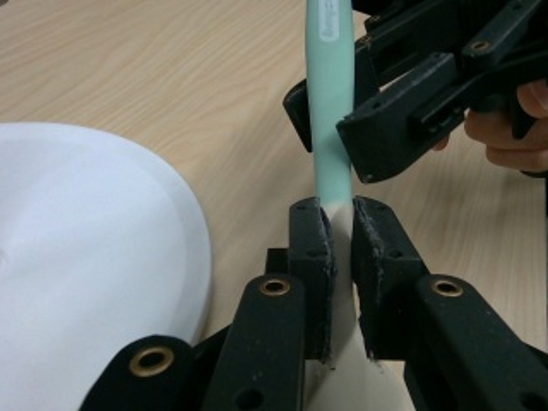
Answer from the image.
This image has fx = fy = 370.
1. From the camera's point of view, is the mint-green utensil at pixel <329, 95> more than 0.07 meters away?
yes
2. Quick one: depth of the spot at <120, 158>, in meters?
Maybe 0.234 meters.
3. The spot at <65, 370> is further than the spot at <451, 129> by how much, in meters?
By about 0.045 meters.
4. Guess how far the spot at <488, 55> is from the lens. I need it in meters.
Close to 0.101 meters.
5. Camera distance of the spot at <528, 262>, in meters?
Approximately 0.223 meters.
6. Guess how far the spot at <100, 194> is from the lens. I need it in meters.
Its depth is about 0.215 meters.
